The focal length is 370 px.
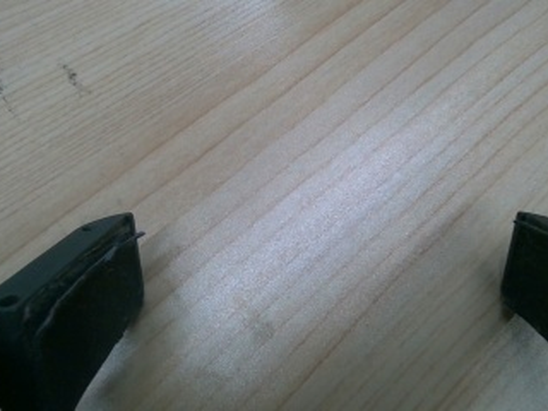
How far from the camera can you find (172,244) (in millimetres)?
104

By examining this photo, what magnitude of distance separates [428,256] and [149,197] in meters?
0.081

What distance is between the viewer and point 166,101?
4.76 inches

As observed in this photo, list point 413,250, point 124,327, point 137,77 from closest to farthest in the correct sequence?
point 124,327
point 413,250
point 137,77

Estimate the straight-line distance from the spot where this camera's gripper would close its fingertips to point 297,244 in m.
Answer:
0.012

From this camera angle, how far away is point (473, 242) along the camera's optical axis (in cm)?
10.1

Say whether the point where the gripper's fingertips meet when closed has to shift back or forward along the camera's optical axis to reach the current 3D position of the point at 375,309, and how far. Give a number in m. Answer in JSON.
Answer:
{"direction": "back", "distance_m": 0.017}

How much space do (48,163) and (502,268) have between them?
0.442 feet

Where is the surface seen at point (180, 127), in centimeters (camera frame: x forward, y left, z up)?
(11.7, 2.9, 2.4)

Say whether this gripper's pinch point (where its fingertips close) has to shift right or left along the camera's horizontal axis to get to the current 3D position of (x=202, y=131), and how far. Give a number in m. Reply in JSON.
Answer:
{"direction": "left", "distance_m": 0.035}

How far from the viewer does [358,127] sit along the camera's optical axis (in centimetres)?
11.5

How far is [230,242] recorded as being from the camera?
0.104 meters

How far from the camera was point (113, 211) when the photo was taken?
0.108 metres

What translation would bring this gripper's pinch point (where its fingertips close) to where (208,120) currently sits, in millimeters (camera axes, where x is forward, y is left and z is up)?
(5, 33, 34)

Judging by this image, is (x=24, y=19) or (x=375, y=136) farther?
(x=24, y=19)

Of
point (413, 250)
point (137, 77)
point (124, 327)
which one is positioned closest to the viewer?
point (124, 327)

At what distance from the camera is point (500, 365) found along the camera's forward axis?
90 millimetres

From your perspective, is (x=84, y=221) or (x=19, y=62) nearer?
(x=84, y=221)

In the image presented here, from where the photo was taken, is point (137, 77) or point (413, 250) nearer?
point (413, 250)

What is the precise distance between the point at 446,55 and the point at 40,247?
5.51 inches

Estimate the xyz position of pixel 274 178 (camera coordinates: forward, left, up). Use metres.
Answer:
(0.110, 0.000, 0.008)

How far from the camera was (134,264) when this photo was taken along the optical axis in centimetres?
8.3

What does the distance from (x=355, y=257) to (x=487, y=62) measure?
8.2cm

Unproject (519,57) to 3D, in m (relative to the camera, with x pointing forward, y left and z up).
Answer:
(0.123, -0.083, 0.050)

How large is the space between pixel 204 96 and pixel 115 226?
0.060m

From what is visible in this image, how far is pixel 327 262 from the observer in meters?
0.101
